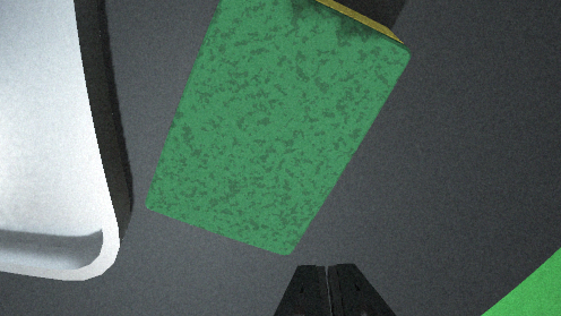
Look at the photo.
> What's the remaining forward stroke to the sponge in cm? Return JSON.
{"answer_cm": 6.2}
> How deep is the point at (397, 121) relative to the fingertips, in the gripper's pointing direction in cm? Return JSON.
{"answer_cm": 9.4}
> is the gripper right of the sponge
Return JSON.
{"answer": true}
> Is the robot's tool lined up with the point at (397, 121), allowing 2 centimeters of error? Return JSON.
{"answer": false}
